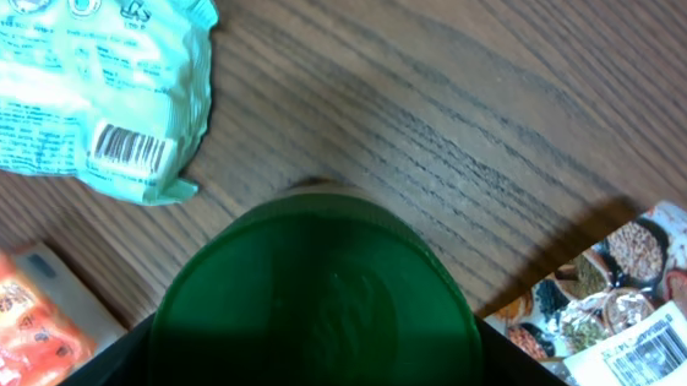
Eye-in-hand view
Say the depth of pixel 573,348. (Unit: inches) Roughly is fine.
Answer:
The distance from the camera to pixel 573,348 is 5 inches.
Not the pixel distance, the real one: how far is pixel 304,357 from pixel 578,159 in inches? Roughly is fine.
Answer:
Pixel 578,159 lies at a distance from pixel 304,357 of about 5 inches.
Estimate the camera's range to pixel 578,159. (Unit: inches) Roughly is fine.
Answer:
The camera is separated from pixel 578,159 by 6 inches.
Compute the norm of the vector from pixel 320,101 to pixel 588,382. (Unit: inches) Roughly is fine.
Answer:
The segment joining pixel 320,101 and pixel 588,382 has a length of 5 inches.
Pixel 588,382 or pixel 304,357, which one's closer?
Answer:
Of pixel 304,357 and pixel 588,382, nearest the camera position is pixel 304,357.
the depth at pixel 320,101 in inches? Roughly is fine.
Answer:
The z-distance from the camera to pixel 320,101 is 6 inches.
